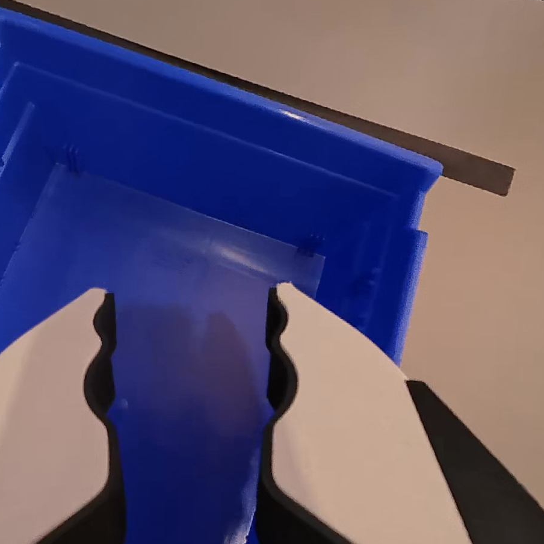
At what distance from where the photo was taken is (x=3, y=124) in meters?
0.230

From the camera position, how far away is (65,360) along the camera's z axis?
93 mm

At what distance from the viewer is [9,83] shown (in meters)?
0.226

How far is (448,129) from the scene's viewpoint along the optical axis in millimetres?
381

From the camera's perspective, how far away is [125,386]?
0.263 meters

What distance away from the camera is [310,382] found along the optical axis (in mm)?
94

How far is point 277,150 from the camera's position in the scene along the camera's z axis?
0.245 metres

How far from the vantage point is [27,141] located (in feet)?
0.835

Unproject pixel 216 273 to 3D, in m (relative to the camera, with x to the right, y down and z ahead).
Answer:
(-0.037, 0.003, 0.299)

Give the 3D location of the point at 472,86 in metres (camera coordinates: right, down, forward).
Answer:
(0.139, -0.132, 0.399)

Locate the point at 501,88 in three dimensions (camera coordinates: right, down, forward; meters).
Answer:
(0.162, -0.131, 0.405)

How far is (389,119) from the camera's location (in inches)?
14.67

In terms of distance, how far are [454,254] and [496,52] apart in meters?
0.172
